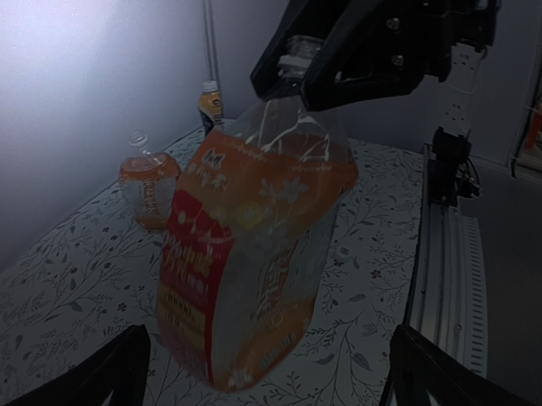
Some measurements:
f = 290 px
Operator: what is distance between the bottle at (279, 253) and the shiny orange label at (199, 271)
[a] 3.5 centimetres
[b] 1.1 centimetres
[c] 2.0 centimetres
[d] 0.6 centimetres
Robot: [a] 3.5 centimetres
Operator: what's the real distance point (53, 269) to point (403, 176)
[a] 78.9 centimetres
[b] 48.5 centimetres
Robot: [a] 78.9 centimetres
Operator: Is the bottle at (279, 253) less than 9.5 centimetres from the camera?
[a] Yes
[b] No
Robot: [b] No
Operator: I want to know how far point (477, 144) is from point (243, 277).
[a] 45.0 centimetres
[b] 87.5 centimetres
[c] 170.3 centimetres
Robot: [b] 87.5 centimetres
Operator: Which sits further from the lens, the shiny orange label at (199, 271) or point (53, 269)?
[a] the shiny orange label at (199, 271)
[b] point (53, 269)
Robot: [b] point (53, 269)
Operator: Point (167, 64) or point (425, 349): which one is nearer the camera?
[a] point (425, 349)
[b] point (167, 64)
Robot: [a] point (425, 349)
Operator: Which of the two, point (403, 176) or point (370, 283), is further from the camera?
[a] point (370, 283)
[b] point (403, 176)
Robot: [b] point (403, 176)
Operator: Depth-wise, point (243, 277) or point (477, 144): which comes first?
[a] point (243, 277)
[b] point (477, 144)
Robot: [a] point (243, 277)
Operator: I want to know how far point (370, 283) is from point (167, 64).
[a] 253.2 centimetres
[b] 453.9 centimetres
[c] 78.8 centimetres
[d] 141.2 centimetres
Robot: [c] 78.8 centimetres
